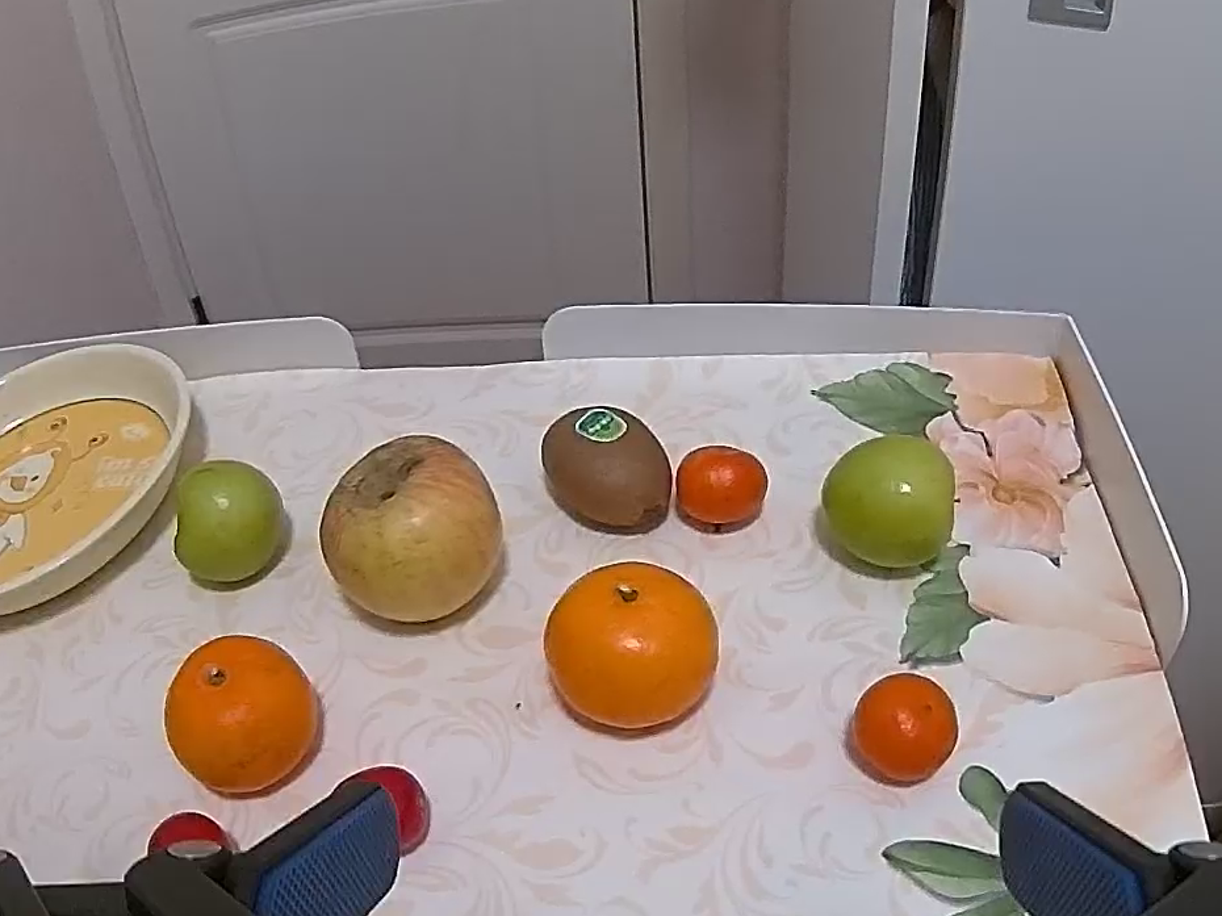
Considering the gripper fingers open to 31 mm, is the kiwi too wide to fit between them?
yes

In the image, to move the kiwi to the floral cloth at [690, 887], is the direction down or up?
down

